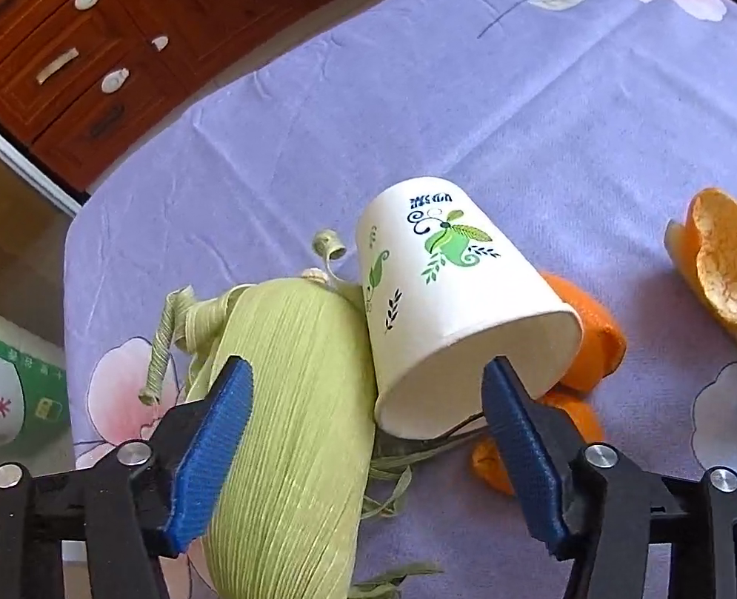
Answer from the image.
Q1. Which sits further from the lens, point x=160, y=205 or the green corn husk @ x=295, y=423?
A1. Point x=160, y=205.

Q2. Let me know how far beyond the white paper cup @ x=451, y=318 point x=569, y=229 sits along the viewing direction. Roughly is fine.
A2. About 80 millimetres.

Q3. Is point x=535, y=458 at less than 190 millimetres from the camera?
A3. Yes.

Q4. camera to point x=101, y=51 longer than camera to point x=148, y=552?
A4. Yes.

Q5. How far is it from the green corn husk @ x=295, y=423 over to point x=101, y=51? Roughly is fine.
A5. About 1104 millimetres.

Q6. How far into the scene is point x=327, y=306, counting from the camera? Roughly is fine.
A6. About 164 millimetres.

